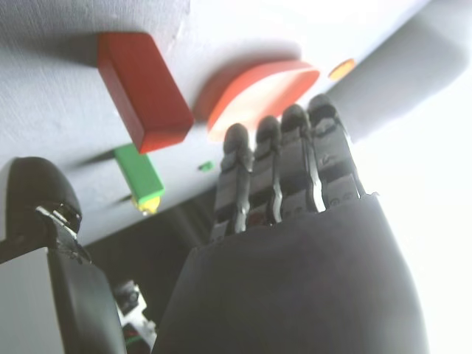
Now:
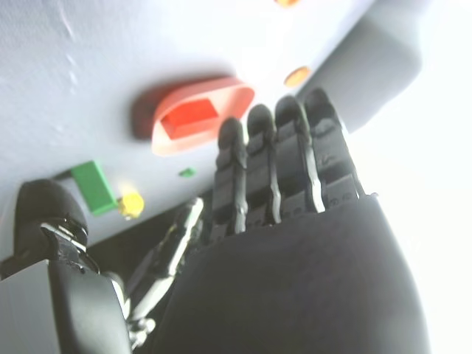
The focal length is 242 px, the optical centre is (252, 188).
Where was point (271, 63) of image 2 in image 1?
[332, 50]
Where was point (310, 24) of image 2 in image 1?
[379, 14]
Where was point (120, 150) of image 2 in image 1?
hidden
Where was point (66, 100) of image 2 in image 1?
hidden
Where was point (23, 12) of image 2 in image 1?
out of view
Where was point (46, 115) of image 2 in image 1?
hidden
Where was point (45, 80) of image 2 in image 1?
[150, 28]
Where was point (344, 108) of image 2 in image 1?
[377, 105]
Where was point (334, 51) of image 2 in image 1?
[376, 48]
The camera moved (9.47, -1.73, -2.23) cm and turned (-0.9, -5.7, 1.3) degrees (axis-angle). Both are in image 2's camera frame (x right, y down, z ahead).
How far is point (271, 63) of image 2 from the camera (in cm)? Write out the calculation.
In image 1: (332, 50)
Lens distortion: small
Without the rotation = (332, 50) rotated by (0.9, 5.7, -1.3) degrees = (357, 37)
Parallax in x = 357 - 271 = 86 px
Pixels from centre = 357 - 252 = 105 px
Depth = (focal length * move right - pixels from centre * move ahead) / parallax = (242 * 9.47 - 105 * (-2.23)) / 86 = (2291.74 - (-234.15)) / 86 = 2525.89 / 86 = 29.4 cm
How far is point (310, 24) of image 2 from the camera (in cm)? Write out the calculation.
In image 1: (379, 14)
Lens distortion: small
Without the rotation = (379, 14) rotated by (0.9, 5.7, -1.3) degrees = (409, -6)
Parallax in x = 409 - 310 = 99 px
Pixels from centre = 409 - 252 = 157 px
Depth = (focal length * move right - pixels from centre * move ahead) / parallax = (242 * 9.47 - 157 * (-2.23)) / 99 = (2291.74 - (-350.11)) / 99 = 2641.85 / 99 = 26.7 cm
